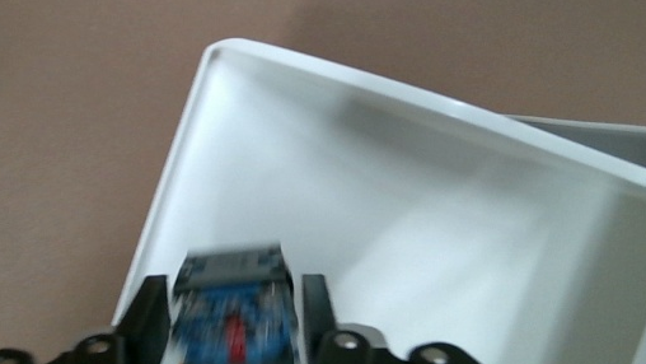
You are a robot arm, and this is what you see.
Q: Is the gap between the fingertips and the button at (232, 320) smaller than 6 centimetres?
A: yes
